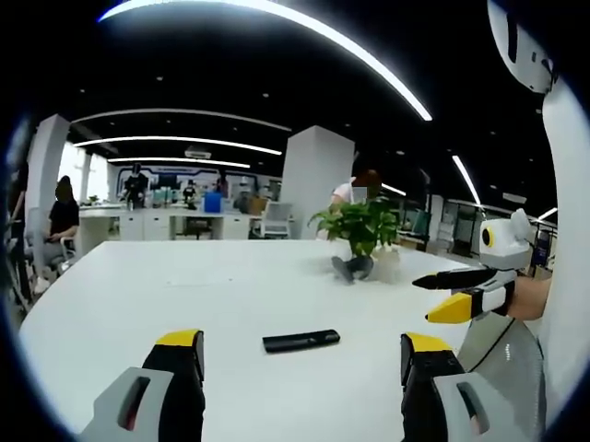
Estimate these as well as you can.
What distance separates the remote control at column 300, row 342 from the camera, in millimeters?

about 316 millimeters

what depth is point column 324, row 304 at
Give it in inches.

about 19.3 inches

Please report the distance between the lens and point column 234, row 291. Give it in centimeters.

about 49.1 centimeters

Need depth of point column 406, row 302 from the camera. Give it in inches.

about 20.5 inches

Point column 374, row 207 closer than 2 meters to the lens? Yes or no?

yes

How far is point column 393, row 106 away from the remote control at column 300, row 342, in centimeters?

about 283.4 centimeters

